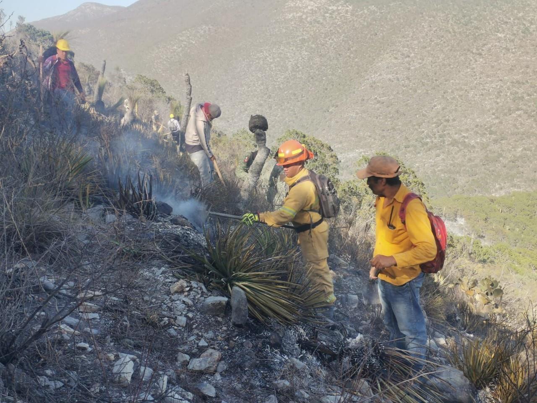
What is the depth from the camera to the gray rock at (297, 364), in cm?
380.7
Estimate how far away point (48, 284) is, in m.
3.639
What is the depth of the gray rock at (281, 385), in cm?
342.8
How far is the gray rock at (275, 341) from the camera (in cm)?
398.8
